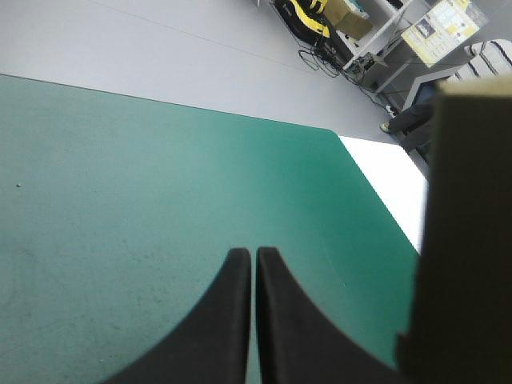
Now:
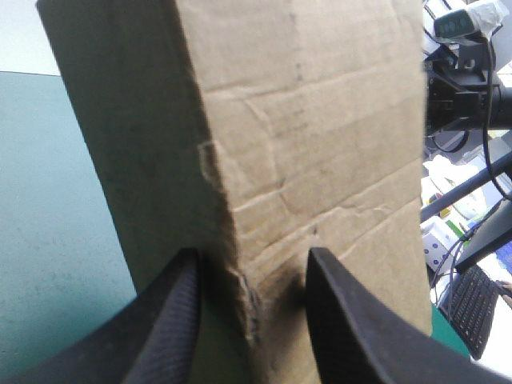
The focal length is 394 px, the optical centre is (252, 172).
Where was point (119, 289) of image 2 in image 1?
hidden
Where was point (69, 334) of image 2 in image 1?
hidden
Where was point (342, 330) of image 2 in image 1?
on the gripper
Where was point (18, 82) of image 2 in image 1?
[125, 104]
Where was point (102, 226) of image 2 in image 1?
[192, 245]
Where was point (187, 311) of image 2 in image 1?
on the gripper
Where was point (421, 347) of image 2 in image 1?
on the gripper
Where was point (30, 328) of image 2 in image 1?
[133, 336]
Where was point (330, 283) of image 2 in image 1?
on the gripper
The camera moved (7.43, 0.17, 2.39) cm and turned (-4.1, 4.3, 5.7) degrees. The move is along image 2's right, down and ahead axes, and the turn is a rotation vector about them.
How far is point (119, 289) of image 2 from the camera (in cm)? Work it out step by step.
Match in image 1: hidden, so can't triangulate
Estimated depth ~ 44.4 cm
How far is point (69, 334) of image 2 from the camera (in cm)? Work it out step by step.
Match in image 1: hidden, so can't triangulate
Estimated depth ~ 38.6 cm
